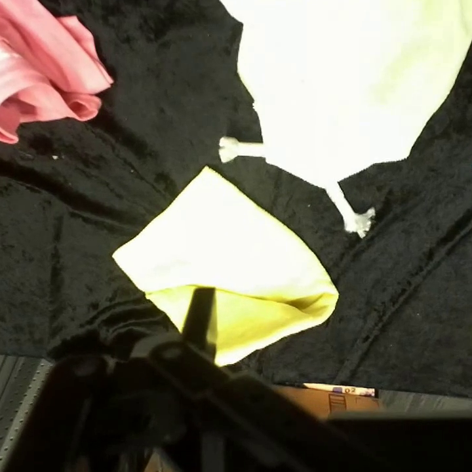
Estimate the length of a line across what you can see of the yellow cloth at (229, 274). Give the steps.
True span ≈ 18.2 cm
Opposite edges: (168, 208), (287, 336)
Span in pixels = √((287 − 168)² + (336 − 208)²) = 175 px
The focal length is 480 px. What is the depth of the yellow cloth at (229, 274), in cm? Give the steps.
Depth = focal length × true span ÷ span in pixels = 480 × 18.2 ÷ 175 = 49.9 cm
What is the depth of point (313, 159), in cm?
37.1
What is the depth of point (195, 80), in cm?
42.2
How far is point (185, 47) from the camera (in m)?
0.408
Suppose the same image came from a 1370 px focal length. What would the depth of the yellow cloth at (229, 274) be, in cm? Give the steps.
Depth = focal length × true span ÷ span in pixels = 1370 × 18.2 ÷ 175 = 142.5 cm
